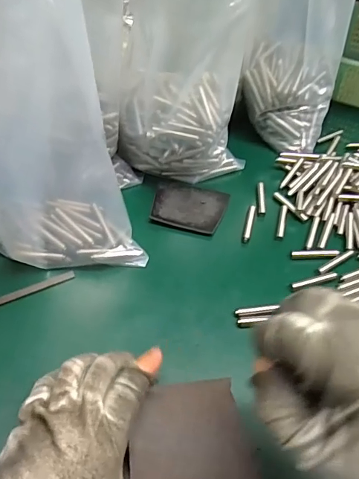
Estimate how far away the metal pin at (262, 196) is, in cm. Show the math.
Opposite edges: (260, 181), (262, 214)
Actual span ~ 3.6 cm
Apparent span = sqrt((262 - 260)**2 + (214 - 181)**2) = 33 px
Focal length ~ 430 px
Depth = focal length * actual span / apparent span = 430 * 3.6 / 33 = 46.9 cm
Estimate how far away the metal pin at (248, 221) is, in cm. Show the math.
Opposite edges: (253, 204), (244, 243)
Actual span ~ 4.0 cm
Apparent span = sqrt((253 - 244)**2 + (243 - 204)**2) = 40 px
Depth = focal length * actual span / apparent span = 430 * 4.0 / 40 = 43.0 cm
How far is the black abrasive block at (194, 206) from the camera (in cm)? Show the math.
Opposite edges: (153, 198), (223, 215)
Actual span ~ 7.5 cm
Apparent span = sqrt((223 - 153)**2 + (215 - 198)**2) = 72 px
Depth = focal length * actual span / apparent span = 430 * 7.5 / 72 = 44.8 cm
